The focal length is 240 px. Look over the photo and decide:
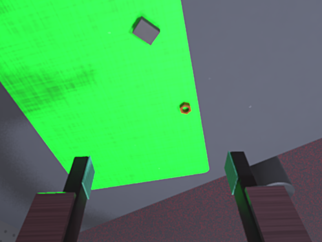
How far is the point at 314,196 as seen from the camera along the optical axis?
6.244 feet

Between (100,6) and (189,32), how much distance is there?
0.431ft

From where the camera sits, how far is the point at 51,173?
55.1 cm

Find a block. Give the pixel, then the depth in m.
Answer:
(146,30), 0.331 m

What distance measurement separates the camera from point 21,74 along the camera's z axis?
0.389 meters

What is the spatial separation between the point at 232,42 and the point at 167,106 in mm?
151

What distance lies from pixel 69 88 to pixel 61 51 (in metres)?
0.067

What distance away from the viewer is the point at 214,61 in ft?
1.241

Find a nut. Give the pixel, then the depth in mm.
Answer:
(183,105), 420 mm

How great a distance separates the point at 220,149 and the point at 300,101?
176mm

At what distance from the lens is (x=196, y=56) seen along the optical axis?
0.373 m

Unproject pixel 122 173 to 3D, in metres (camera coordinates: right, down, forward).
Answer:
(-0.087, 0.120, 0.553)

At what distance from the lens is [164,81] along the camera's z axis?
0.400 metres

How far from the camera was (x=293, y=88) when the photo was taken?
1.352 ft

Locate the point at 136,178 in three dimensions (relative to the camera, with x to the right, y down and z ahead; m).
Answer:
(-0.057, 0.134, 0.565)

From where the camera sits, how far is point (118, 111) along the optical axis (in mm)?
439
